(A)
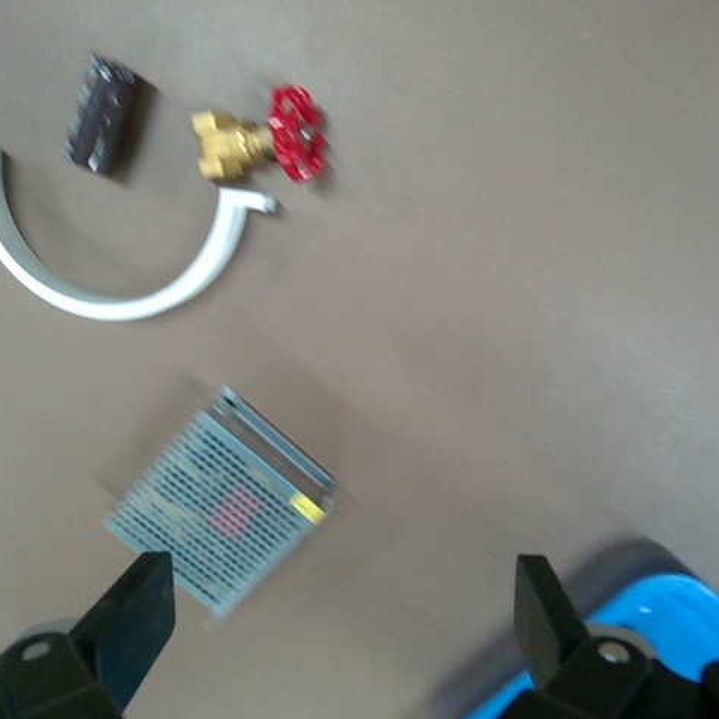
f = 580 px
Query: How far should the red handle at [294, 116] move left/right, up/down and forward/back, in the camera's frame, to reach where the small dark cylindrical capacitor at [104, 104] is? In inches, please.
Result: left by 4.3 inches / up by 0.6 inches / forward by 0.6 inches
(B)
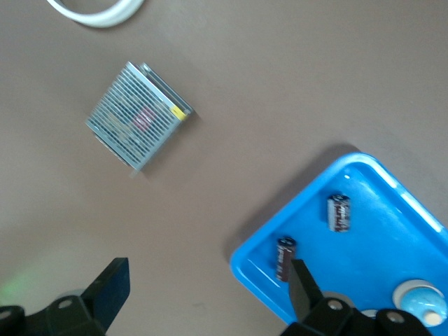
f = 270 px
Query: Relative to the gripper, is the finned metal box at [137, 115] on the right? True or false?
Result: false
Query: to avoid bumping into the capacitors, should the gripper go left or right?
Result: left
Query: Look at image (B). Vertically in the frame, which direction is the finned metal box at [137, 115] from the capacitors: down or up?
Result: up
